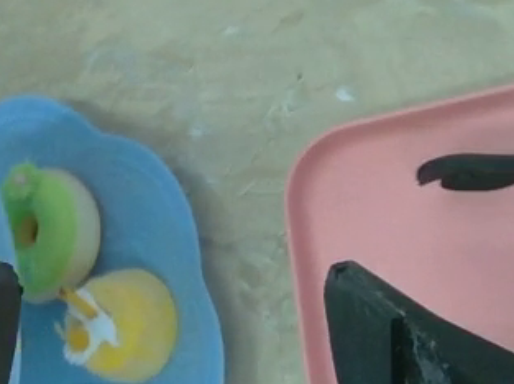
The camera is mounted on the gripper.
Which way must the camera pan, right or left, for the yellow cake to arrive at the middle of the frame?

left

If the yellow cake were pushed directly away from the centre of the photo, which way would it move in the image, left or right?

left

